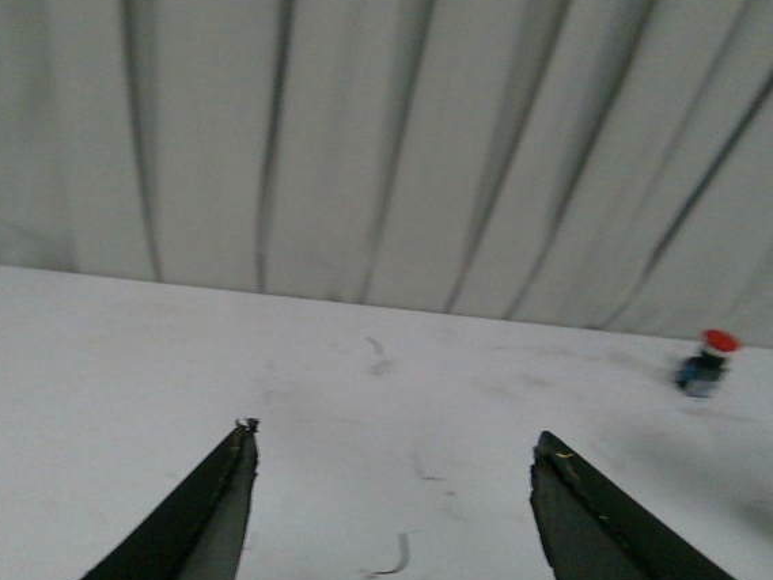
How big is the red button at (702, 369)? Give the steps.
Physical size ≈ 8.2 cm
Endpoints: (687, 394), (726, 331)
Size in pixels = √((726 - 687)² + (394 - 331)²) = 74 px
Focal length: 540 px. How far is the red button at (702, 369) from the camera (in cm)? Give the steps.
Distance from the camera = focal length × physical size / size in pixels = 540 × 8.2 / 74 = 59.8 cm
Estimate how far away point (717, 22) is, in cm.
48.0
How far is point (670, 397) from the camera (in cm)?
62.2
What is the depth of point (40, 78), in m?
0.521
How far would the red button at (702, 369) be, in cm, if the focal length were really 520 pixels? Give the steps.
Distance from the camera = focal length × physical size / size in pixels = 520 × 8.2 / 74 = 57.6 cm
